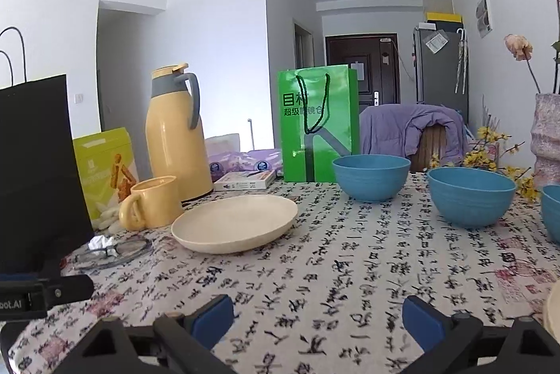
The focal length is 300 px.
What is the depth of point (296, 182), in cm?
68.5
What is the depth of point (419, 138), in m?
1.15
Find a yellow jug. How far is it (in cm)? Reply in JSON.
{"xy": [175, 140], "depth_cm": 55.6}
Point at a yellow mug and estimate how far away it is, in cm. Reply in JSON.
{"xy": [153, 202], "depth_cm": 45.8}
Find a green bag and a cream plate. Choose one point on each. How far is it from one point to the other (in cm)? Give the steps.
Green bag: at (319, 98), depth ≈ 60.0 cm
Cream plate: at (235, 224), depth ≈ 47.0 cm
Gap across the image ≈ 30.7 cm
Depth gap = 60.0 − 47.0 = 13.0 cm
Distance = √(gap across the image² + depth gap²) = √(30.7² + 13.0²) = 33.3 cm
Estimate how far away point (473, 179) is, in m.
0.46
